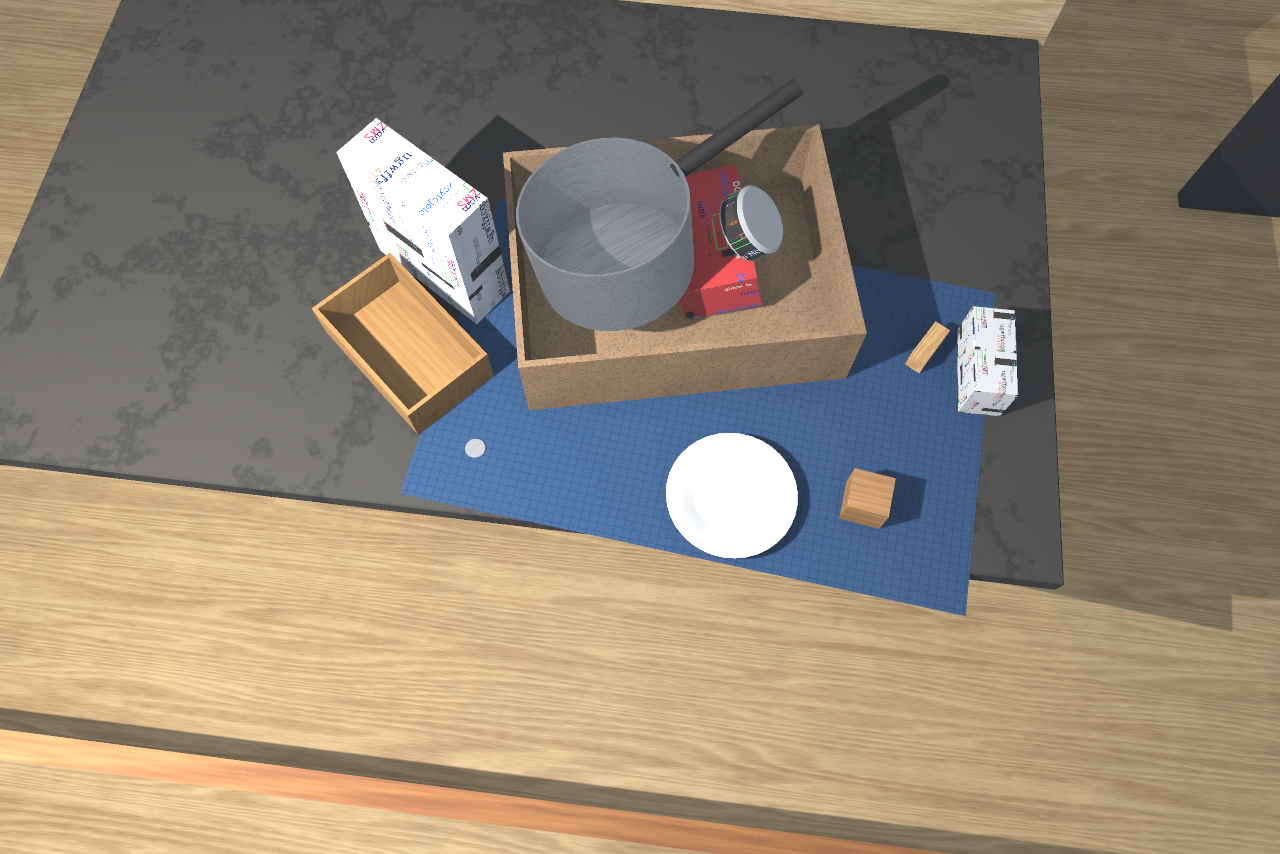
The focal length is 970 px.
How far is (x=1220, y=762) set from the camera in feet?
5.424

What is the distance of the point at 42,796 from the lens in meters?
1.626

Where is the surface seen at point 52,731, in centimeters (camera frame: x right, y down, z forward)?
(-101.4, 52.6, 166.6)

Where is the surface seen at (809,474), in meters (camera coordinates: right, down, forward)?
(0.205, 0.058, 1.169)

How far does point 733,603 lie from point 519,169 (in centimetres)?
89.7

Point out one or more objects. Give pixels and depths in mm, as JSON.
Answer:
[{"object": "plate", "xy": [731, 495], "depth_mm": 1154}, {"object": "bin", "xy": [404, 342], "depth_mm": 1232}]

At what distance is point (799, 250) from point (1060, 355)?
924mm

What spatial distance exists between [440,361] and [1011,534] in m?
0.727

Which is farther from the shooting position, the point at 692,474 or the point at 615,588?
the point at 615,588

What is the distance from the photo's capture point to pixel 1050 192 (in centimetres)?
210.2

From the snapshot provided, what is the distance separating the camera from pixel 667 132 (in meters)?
1.365

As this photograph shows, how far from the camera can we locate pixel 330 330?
3.871ft

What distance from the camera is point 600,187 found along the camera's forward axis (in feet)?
3.967

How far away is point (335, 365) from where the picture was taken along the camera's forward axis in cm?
122.3

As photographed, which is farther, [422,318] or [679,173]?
[422,318]

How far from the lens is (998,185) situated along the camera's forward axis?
1.332 m

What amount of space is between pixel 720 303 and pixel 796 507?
275 millimetres
